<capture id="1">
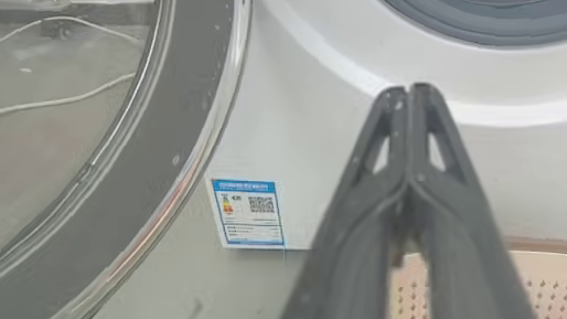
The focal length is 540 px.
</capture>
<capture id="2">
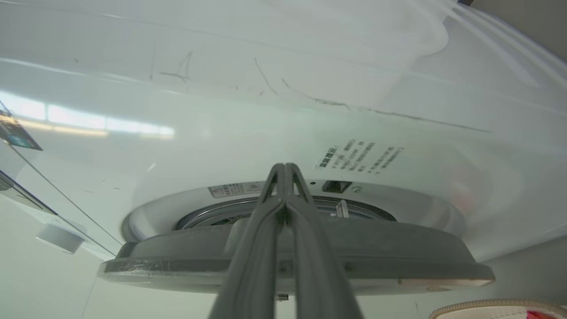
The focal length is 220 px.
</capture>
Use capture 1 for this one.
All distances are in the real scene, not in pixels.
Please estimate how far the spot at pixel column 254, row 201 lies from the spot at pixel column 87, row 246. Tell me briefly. Roughly 31.6 cm in a straight line.
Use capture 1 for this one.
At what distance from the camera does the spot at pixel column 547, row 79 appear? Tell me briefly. 47.9 cm or so.
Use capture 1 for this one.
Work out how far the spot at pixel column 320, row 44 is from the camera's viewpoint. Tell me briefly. That's 50.3 cm.
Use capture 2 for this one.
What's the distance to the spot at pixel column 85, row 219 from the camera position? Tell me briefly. That's 23.7 cm.
